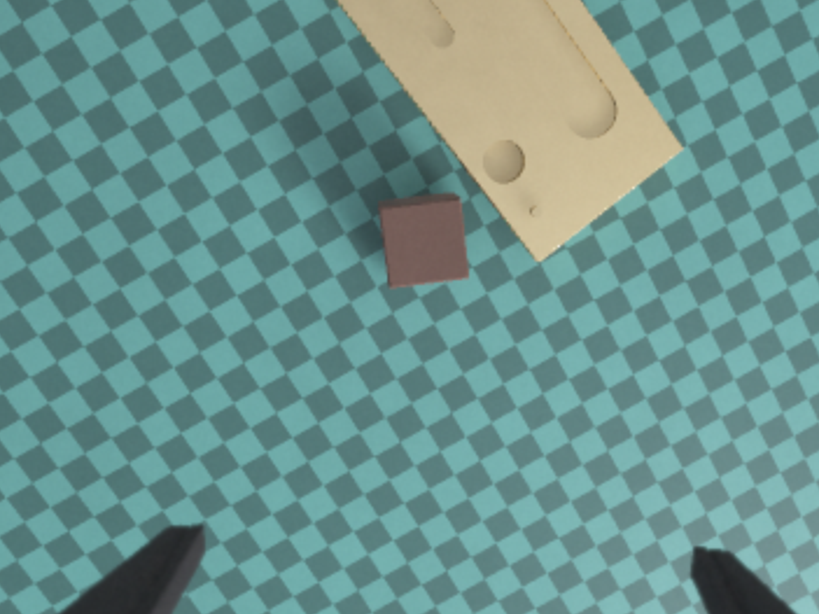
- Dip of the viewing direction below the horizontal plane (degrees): 78
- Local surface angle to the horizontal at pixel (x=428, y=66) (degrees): 0
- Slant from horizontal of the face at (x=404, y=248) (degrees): 0
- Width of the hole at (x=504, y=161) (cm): 2.0
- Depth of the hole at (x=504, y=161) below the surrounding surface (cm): 0.8
